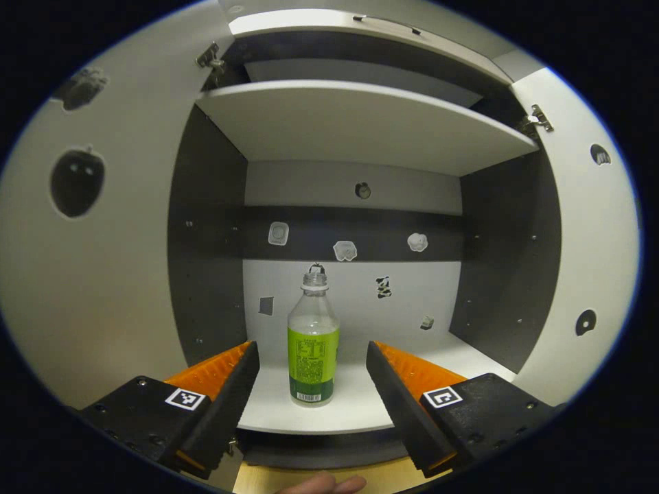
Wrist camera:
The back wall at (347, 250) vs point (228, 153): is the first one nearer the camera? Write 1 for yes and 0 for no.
0

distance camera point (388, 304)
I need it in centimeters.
47.7 centimeters

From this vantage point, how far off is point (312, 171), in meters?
0.445 meters

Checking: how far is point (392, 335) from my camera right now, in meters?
0.486 meters

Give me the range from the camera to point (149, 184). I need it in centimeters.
11.9 centimeters

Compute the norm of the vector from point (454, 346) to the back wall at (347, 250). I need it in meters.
0.376 meters

